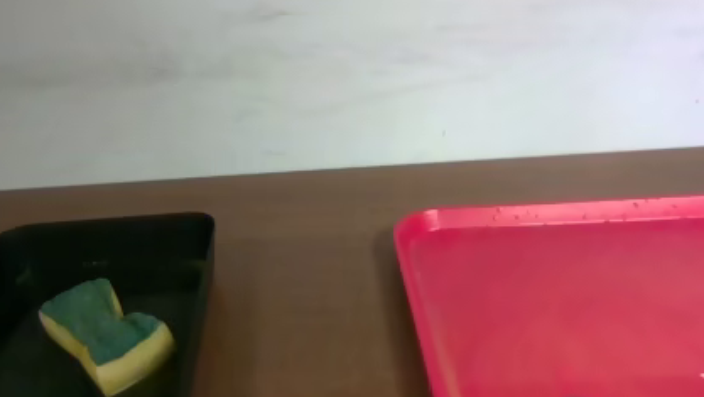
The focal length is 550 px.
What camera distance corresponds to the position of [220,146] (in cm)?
62.0

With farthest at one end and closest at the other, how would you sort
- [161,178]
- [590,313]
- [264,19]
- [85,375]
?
[161,178] > [264,19] > [590,313] > [85,375]

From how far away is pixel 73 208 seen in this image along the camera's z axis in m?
0.562

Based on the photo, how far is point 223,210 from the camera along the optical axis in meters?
0.546

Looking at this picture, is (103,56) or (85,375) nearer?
(85,375)

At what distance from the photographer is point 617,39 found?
0.601m

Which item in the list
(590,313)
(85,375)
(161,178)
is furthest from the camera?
(161,178)

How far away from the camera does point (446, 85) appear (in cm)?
60.9

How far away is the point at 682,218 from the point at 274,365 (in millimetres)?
383

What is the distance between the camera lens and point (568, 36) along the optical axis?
1.956 feet

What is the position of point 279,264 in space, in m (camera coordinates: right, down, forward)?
(-0.062, 0.055, 0.455)

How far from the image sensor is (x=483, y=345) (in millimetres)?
362

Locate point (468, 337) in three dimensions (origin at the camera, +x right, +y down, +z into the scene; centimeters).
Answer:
(7.6, 9.2, 37.0)

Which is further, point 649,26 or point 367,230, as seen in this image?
point 649,26

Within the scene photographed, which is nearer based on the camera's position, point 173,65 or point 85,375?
point 85,375

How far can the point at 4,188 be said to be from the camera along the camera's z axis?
621 mm

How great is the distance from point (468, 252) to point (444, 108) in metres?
0.210

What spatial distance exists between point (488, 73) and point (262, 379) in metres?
0.415

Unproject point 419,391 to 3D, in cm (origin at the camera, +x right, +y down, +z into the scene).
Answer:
(4.0, 11.5, 32.7)

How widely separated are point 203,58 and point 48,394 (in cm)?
37.6

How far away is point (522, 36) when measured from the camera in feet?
1.944

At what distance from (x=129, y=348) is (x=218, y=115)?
34.0 centimetres

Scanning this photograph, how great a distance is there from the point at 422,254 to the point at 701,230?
234 mm
